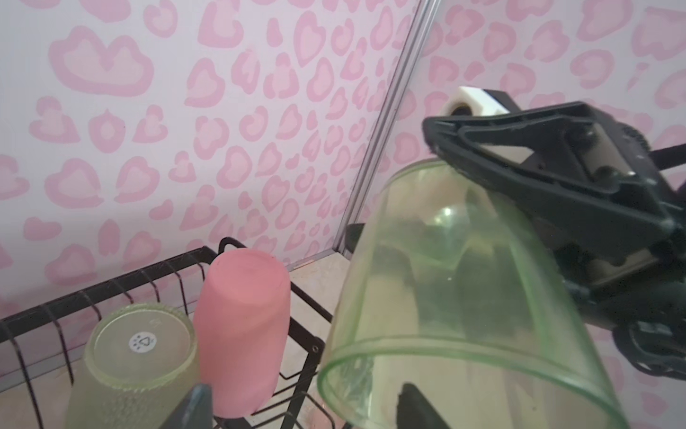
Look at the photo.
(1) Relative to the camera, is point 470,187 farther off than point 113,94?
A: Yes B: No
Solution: B
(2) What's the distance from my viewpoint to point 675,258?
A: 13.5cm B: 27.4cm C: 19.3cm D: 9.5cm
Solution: A
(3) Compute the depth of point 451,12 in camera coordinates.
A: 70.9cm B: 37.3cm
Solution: A
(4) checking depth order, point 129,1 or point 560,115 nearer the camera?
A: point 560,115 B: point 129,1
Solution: A
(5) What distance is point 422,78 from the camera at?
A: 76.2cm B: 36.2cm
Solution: A
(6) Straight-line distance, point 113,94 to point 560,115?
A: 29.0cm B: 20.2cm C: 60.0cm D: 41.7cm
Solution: D
